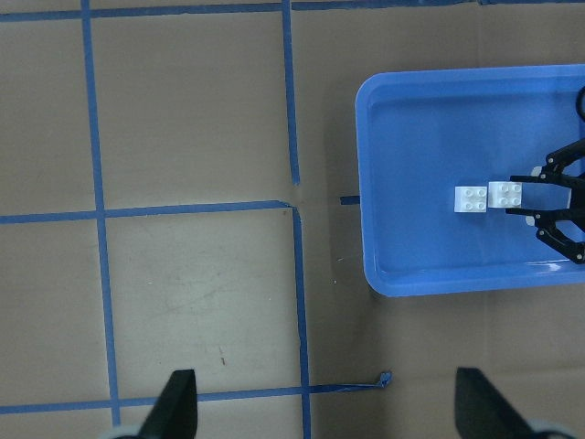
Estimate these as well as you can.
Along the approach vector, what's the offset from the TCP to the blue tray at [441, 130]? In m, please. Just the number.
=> 0.390
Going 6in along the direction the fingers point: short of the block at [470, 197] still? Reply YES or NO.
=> YES.
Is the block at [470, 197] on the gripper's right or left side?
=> right
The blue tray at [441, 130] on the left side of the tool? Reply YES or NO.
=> NO.
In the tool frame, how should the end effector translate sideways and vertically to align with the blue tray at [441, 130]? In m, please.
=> 0.169 right / 0.128 up
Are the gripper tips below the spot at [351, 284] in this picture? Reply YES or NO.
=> YES.
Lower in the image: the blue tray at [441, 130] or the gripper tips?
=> The gripper tips.
